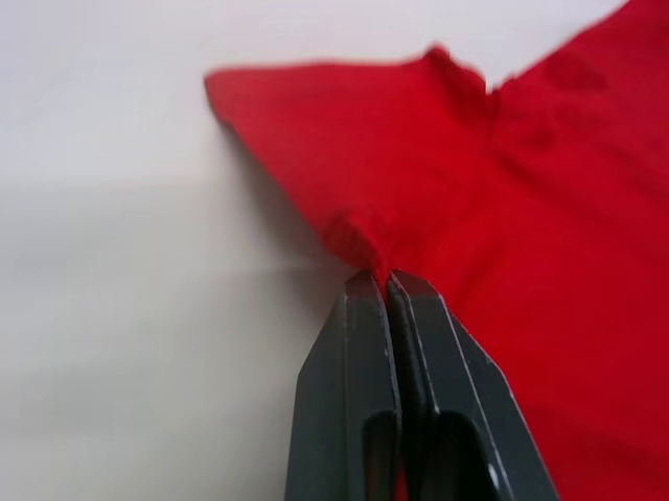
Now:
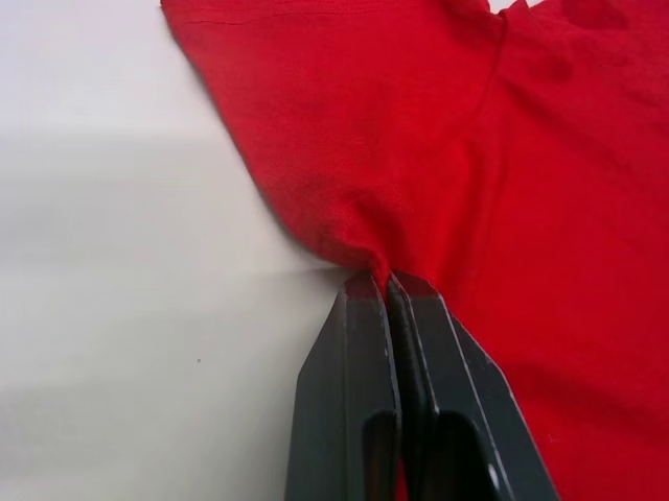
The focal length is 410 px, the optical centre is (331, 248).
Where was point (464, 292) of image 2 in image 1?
hidden
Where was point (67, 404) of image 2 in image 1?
[133, 475]
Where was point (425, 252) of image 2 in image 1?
hidden
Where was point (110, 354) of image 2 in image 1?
[166, 428]
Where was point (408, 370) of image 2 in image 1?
on the gripper
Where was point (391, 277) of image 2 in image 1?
on the gripper
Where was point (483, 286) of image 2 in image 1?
hidden
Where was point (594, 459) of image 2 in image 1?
out of view
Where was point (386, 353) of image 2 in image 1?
on the gripper
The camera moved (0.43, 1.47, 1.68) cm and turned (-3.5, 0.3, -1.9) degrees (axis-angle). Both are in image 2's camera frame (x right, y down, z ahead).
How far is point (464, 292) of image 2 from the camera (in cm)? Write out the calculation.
Match in image 1: hidden, so can't triangulate
Depth by eye ≈ 10.0 cm
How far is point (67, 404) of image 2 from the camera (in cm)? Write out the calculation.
Match in image 1: (133, 475)
Lens distortion: small
With the camera's turn undone = (133, 475) rotated by (3.5, -0.3, 1.9) degrees = (130, 437)
Shift in x = 130 - 67 = 63 px
Pixels from centre = 130 - 331 = -201 px
Depth = (focal length × move right - pixels from centre × move ahead) / shift = (410 × 0.43 - (-201) × 1.68) / 63 = (176.3 - (-337.68)) / 63 = 513.98 / 63 = 8.2 cm
